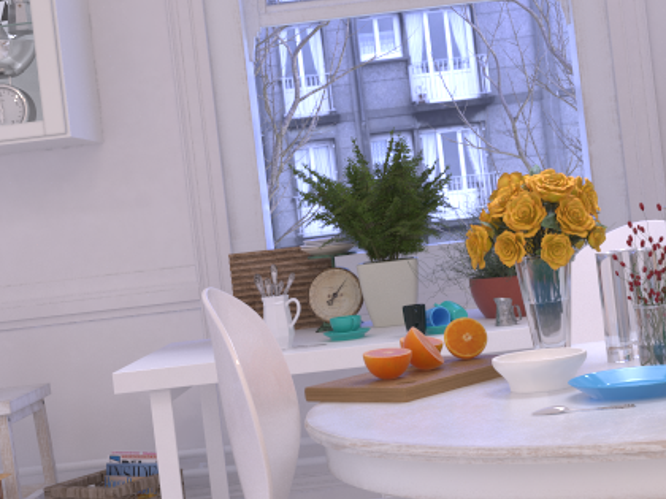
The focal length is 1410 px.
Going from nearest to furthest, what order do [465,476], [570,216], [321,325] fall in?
1. [465,476]
2. [570,216]
3. [321,325]

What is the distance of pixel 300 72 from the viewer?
7664mm

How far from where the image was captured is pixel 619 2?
4237mm

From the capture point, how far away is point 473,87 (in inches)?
299

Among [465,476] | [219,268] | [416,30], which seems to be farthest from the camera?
[416,30]

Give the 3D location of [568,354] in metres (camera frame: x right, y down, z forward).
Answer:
(0.37, 0.16, 2.20)

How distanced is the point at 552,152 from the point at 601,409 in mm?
5796

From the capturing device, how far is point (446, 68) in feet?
24.9

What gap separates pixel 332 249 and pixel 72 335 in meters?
1.00

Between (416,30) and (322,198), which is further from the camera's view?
(416,30)

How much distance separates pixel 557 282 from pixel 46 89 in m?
2.05

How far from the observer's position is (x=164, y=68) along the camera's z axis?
14.3ft

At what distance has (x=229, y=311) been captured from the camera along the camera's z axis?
2.19m

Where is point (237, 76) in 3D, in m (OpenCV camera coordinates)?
(-0.30, -0.54, 4.37)

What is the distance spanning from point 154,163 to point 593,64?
1.39 m

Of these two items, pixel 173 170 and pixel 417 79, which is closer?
pixel 173 170

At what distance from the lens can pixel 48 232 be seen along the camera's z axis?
4393 mm

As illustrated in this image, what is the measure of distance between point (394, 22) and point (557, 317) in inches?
213

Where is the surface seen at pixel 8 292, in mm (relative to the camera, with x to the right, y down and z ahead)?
(-1001, 131, 4402)

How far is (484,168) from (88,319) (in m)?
3.65

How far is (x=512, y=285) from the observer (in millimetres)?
3546

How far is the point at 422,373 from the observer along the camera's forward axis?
2.31 meters
